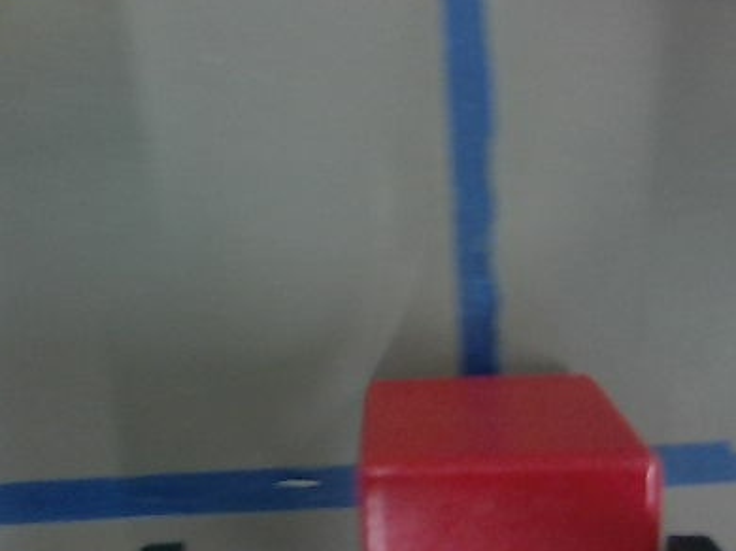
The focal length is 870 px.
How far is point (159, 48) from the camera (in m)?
0.18
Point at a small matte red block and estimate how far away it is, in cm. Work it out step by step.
Location: (512, 491)
Edge pixels: (367, 539), (659, 539)
Span in the image = 659 - 367 = 292 px
True span: about 4.8 cm
Distance = focal length * true span / span in the image = 870 * 4.8 / 292 = 14.3 cm
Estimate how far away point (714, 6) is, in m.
0.18
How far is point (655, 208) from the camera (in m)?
0.18
